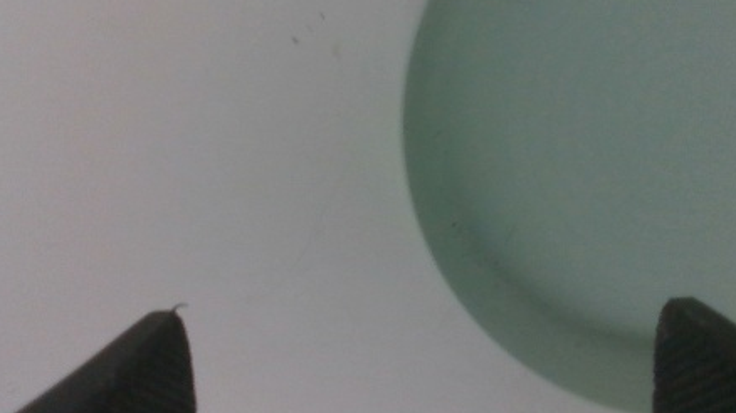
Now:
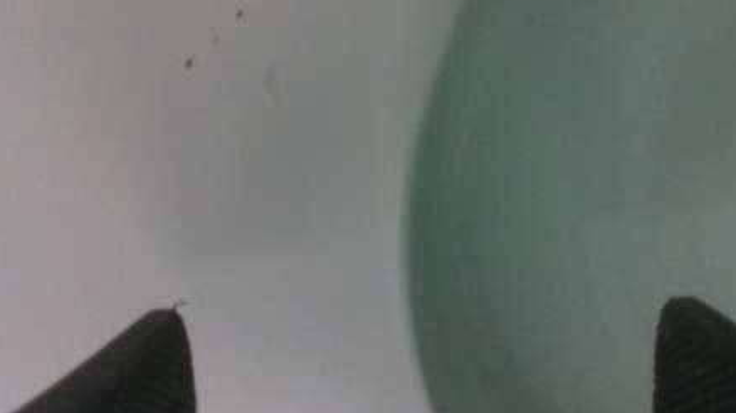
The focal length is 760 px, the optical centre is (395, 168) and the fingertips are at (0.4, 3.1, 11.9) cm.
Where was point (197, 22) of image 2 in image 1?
[301, 19]
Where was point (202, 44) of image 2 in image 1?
[302, 31]
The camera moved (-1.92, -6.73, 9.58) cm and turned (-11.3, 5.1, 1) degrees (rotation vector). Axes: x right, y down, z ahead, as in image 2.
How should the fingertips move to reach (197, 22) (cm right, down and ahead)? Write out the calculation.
Same point in image 1: (301, 19)
Lens distortion: small
With the camera's turn undone = (301, 19) rotated by (11.3, -5.1, -1) degrees = (219, -147)
Shift in y = -147 − 22 = -169 px
Pixels from centre = -147 − 168 = -315 px
Depth = (focal length × move down − pixels from centre × move ahead) ÷ shift = (760 × (-6.73) − (-315) × 9.58) ÷ (-169) = (-5114.8 − (-3017.7)) ÷ (-169) = -2097.1 ÷ (-169) = 12.4 cm
Right of the camera = (x − centre x) × depth ÷ focal length = (197 − 395) × 12.4 ÷ 760 = -3.2 cm
Down from the camera = (y − centre y) × depth ÷ focal length = (22 − 168) × 12.4 ÷ 760 = -2.4 cm
Offset = (right, down, depth) − fingertips = (-3.2, -2.4, 12.4) − (0.4, 3.1, 11.9) = (-3.6, -5.5, 0.5) cm
Is that point where the fingertips would close? no
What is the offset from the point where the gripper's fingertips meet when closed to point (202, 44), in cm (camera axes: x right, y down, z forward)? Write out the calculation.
Same point in image 1: (302, 31)
Lens distortion: small
With the camera's turn undone = (302, 31) rotated by (11.3, -5.1, -1) degrees = (221, -133)
Shift in y = -133 − 44 = -177 px
Pixels from centre = -133 − 168 = -301 px
Depth = (focal length × move down − pixels from centre × move ahead) ÷ shift = (760 × (-6.73) − (-301) × 9.58) ÷ (-177) = (-5114.8 − (-2883.58)) ÷ (-177) = -2231.22 ÷ (-177) = 12.6 cm
Right of the camera = (x − centre x) × depth ÷ focal length = (202 − 395) × 12.6 ÷ 760 = -3.2 cm
Down from the camera = (y − centre y) × depth ÷ focal length = (44 − 168) × 12.6 ÷ 760 = -2.1 cm
Offset = (right, down, depth) − fingertips = (-3.2, -2.1, 12.6) − (0.4, 3.1, 11.9) = (-3.6, -5.2, 0.7) cm
Is that point where the fingertips would close? no
